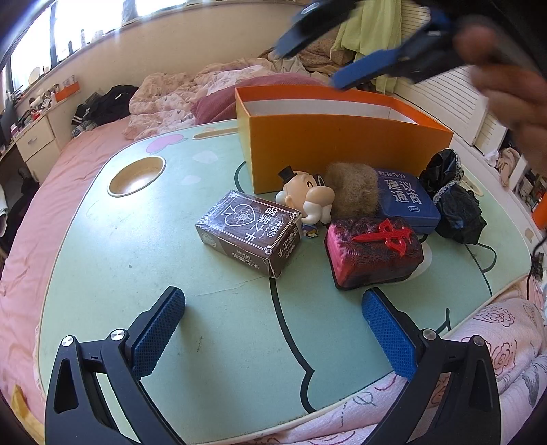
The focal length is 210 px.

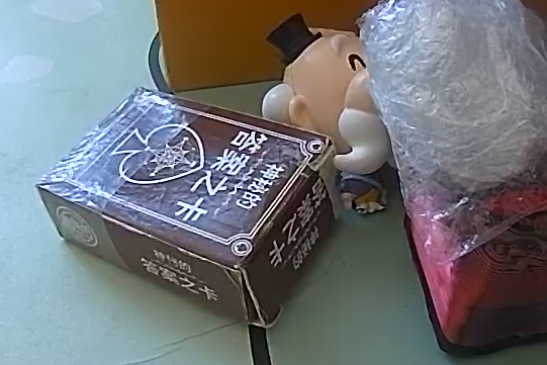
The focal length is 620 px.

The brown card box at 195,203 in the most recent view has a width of 40 millimeters.
